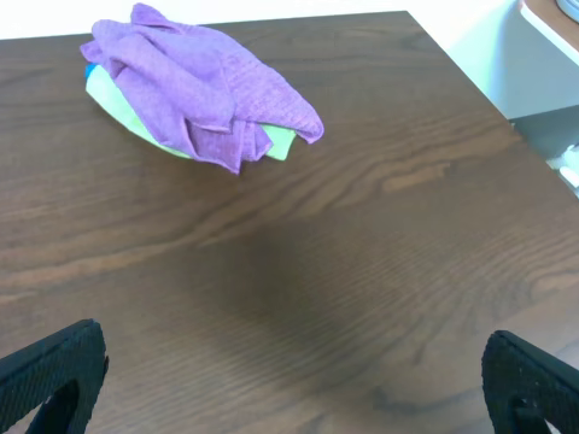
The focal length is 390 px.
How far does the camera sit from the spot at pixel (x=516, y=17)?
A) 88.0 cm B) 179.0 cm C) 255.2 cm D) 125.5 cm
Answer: A
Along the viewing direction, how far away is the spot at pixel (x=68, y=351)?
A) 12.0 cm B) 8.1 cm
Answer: B
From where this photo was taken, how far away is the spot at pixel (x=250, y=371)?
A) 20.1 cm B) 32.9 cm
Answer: B
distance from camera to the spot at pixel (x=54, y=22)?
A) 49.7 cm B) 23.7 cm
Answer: A
